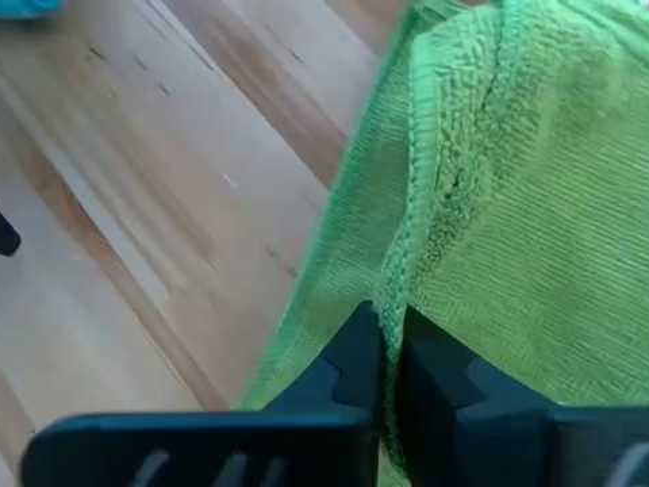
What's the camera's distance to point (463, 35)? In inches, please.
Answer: 4.4 inches
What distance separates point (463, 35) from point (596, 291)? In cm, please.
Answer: 8.2 centimetres
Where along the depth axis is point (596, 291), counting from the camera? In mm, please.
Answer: 125 millimetres
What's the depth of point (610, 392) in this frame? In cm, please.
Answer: 12.4 centimetres
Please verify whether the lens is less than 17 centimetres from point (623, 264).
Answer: Yes
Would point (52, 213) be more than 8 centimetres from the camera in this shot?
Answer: Yes
